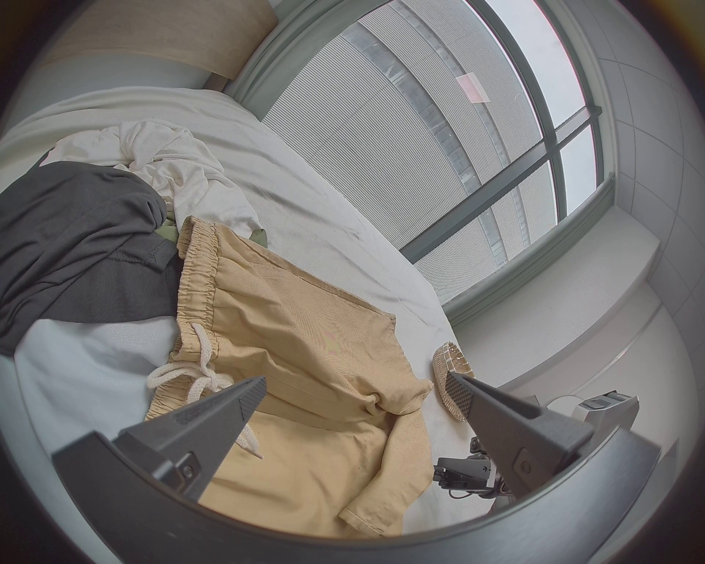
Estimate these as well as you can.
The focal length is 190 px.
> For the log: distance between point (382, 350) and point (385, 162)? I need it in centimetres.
Roughly 111.3cm.
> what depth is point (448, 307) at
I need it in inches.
Roughly 66.7in.
